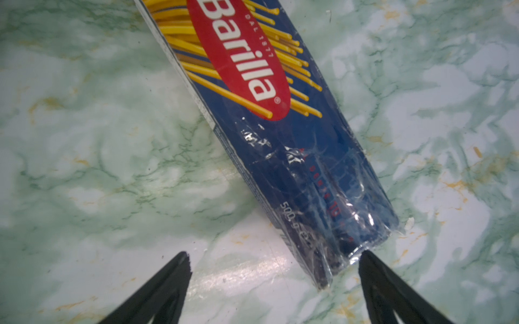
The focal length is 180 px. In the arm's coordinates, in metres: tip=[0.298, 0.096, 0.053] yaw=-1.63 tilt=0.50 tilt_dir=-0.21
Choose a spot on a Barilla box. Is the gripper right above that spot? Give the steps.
Barilla box: at (280, 141)
Where the gripper would land: (267, 230)
Error right in the picture ~ 0.005 m
Error up in the picture ~ 0.058 m
Picture right, in the arm's axes = (cos(yaw), sin(yaw)) = (cos(-1.63), sin(-1.63)) = (-0.059, -0.998)
Picture up, in the arm's axes = (-sin(yaw), cos(yaw)) = (0.998, -0.059)
Move = error right * picture right + error up * picture up = 0.005 * (-0.059, -0.998) + 0.058 * (0.998, -0.059) = (0.058, -0.008) m
Target = tip + move = (0.298, 0.096) + (0.058, -0.008) = (0.356, 0.088) m
Length of the move = sqrt(0.058**2 + (-0.008)**2) = 0.059 m
Lined up (within 0.02 m)? 0.059 >= 0.02, so no
